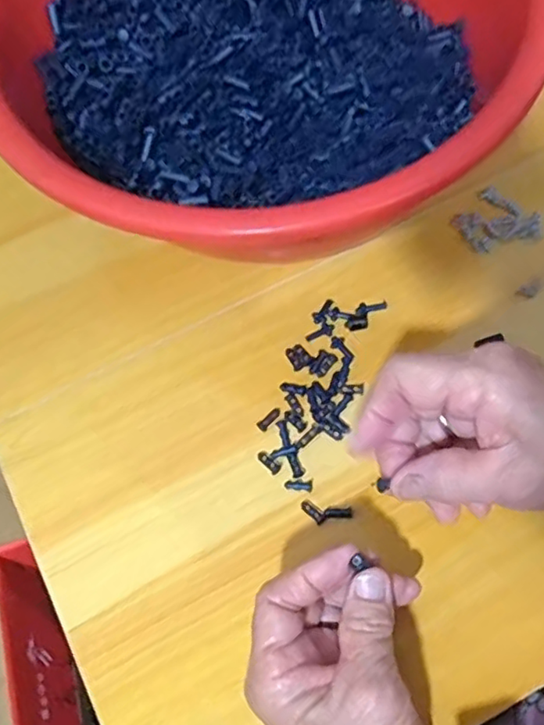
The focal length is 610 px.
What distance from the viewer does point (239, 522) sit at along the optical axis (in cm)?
36.4

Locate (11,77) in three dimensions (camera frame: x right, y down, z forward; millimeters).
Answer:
(-164, -178, 440)

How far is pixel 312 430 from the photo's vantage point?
382 millimetres

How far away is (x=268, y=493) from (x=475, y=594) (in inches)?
5.42

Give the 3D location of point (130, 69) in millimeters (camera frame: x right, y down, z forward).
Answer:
(-88, -185, 436)

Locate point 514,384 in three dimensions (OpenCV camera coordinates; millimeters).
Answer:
(100, 10, 240)

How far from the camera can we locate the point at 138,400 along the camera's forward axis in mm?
407

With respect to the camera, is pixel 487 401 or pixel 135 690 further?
pixel 135 690

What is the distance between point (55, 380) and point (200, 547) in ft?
0.495

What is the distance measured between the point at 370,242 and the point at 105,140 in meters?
0.183

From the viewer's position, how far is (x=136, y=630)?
0.344 metres

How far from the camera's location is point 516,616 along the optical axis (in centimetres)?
32.7

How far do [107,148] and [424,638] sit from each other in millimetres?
355

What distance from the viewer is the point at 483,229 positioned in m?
0.429

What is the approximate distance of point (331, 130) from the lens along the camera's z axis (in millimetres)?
434

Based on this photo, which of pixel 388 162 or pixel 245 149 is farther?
pixel 245 149

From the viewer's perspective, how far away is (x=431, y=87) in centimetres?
39.9

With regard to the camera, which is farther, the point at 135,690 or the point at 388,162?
the point at 388,162

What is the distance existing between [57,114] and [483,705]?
444 mm

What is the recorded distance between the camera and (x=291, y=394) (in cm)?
39.4

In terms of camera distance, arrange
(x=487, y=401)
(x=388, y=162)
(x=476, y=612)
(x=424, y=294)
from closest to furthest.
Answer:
(x=487, y=401)
(x=476, y=612)
(x=388, y=162)
(x=424, y=294)

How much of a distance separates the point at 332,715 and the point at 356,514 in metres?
0.126

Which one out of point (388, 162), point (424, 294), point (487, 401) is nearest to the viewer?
point (487, 401)
